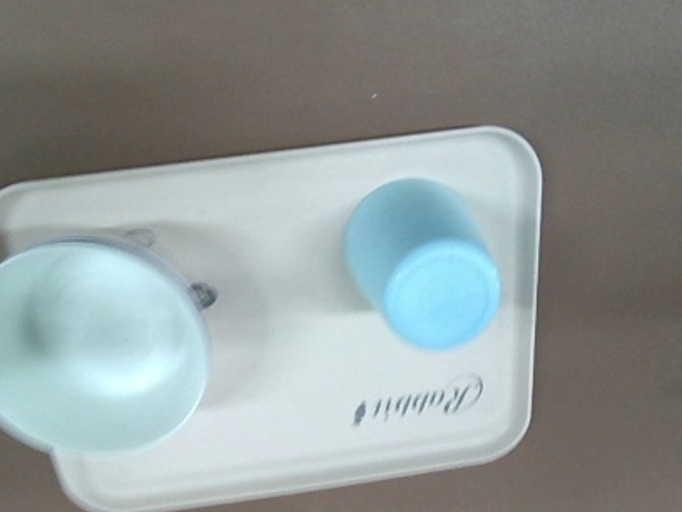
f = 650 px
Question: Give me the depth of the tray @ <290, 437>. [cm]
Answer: In camera coordinates, the tray @ <290, 437> has a depth of 42.9 cm.

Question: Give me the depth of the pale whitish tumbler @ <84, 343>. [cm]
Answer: In camera coordinates, the pale whitish tumbler @ <84, 343> has a depth of 36.6 cm.

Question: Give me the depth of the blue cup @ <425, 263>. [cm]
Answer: In camera coordinates, the blue cup @ <425, 263> has a depth of 29.1 cm.

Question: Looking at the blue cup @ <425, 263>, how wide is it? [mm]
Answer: To fit around the blue cup @ <425, 263>, the fingers should spread 61 mm.

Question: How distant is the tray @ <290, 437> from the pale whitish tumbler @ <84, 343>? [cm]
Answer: The 3D distance between the pale whitish tumbler @ <84, 343> and the tray @ <290, 437> comes to 14.3 cm.

